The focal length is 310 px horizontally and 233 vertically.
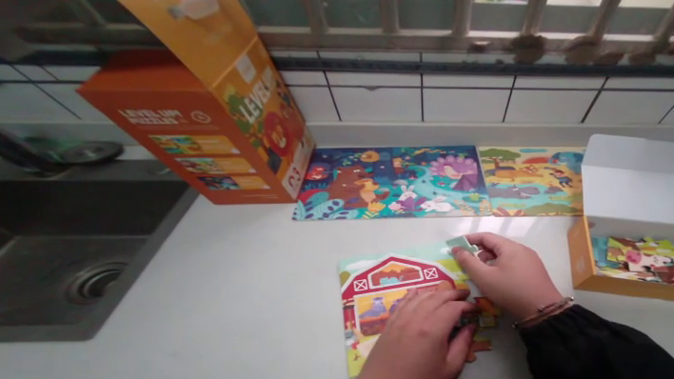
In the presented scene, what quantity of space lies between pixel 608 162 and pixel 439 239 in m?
0.287

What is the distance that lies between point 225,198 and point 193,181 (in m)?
0.050

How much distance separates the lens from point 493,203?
1.470 feet

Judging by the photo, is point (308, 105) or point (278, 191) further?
point (308, 105)

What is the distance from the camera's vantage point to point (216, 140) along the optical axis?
0.449m

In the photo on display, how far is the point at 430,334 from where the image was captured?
24.8 centimetres

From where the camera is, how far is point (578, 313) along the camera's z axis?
21.3 centimetres

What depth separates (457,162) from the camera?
55.3 centimetres

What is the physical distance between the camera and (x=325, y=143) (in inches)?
26.01

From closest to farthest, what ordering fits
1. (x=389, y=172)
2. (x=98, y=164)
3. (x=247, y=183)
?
(x=247, y=183)
(x=389, y=172)
(x=98, y=164)

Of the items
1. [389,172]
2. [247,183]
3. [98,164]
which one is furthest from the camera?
[98,164]

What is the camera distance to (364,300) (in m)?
0.362

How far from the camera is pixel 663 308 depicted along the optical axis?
0.241m

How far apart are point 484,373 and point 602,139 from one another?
445 mm

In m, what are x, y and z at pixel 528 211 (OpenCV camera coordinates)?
(0.292, 0.038, 0.420)

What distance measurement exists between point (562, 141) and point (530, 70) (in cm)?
18.8

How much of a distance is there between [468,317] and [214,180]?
42.4 cm

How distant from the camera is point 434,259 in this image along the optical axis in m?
0.378

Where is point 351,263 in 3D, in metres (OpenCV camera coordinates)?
(0.016, 0.131, 0.414)

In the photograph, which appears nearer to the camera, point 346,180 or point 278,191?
point 278,191

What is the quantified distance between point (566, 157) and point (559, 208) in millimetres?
177

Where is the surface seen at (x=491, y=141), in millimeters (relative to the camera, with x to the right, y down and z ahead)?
(294, -132, 567)
